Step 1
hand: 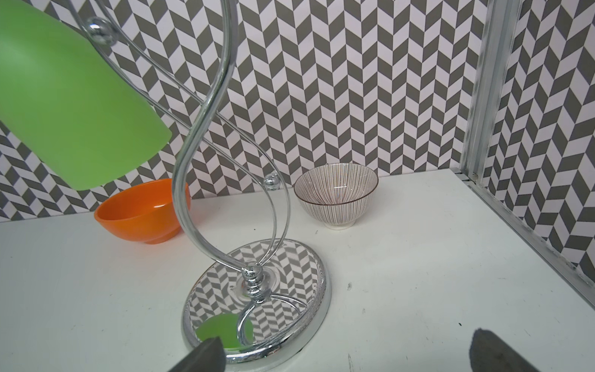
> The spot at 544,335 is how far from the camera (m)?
Approx. 0.203 m
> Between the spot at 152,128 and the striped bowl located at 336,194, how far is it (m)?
Approx. 0.275 m
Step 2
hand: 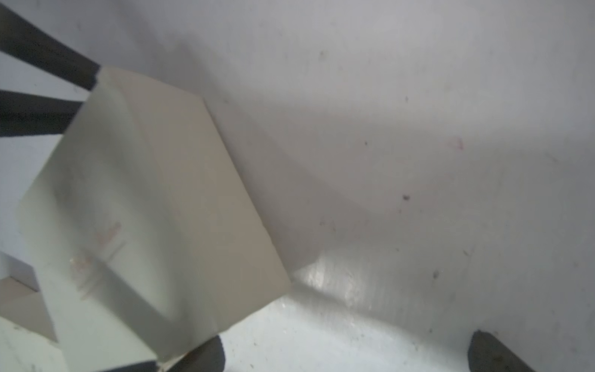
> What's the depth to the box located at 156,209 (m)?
Approx. 0.088 m
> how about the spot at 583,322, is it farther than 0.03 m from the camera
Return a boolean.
True
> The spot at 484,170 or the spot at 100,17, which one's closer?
The spot at 484,170
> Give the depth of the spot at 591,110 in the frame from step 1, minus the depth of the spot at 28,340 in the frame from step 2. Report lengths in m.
0.112 m
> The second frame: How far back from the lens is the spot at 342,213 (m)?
Approx. 0.100 m
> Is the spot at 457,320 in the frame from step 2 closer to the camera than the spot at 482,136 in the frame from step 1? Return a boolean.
True
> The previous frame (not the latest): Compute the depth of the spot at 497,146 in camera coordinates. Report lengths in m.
Approx. 0.429 m
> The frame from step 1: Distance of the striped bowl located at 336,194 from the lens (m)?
Approx. 0.411 m
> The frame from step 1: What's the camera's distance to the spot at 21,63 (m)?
Approx. 0.167 m
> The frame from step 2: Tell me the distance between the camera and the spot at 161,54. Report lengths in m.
Approx. 0.123 m
